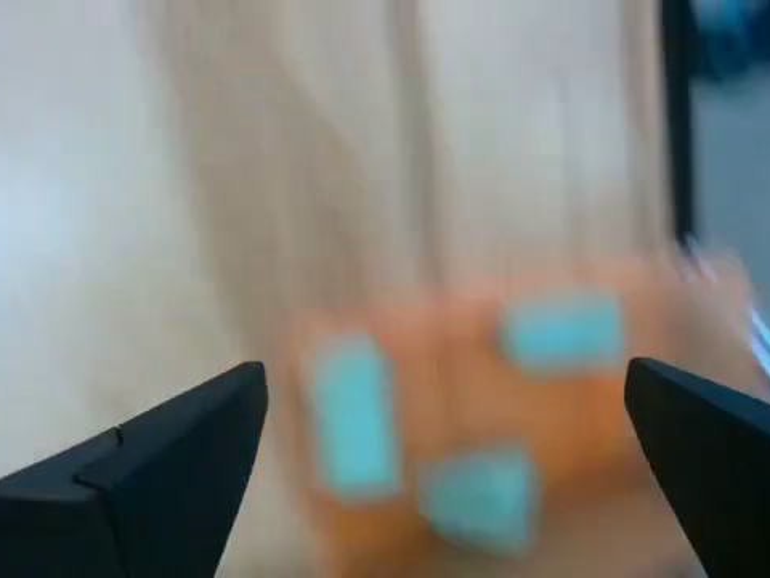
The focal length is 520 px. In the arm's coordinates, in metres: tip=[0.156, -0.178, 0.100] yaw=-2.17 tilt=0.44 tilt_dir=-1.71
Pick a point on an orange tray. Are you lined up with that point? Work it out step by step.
Orange tray: pixel (432, 347)
Where the gripper would land: (318, 302)
Gap right in the image ≈ 0.052 m
Gap up in the image ≈ -0.024 m
Image right, in the arm's axes = (cos(yaw), sin(yaw)) = (cos(-2.17), sin(-2.17)) = (-0.564, -0.826)
Image up, in the arm's axes = (-sin(yaw), cos(yaw)) = (0.826, -0.564)
Move = gap right × image right + gap up × image up = 0.052 × (-0.564, -0.826) + (-0.024) × (0.826, -0.564) = (-0.049, -0.029) m
Target = tip + move = (0.156, -0.178) + (-0.049, -0.029) = (0.107, -0.207) m
Length of the move = √((-0.049)² + (-0.029)²) = 0.057 m
Lined up (within 0.02 m)? 0.057 ≥ 0.02, so no
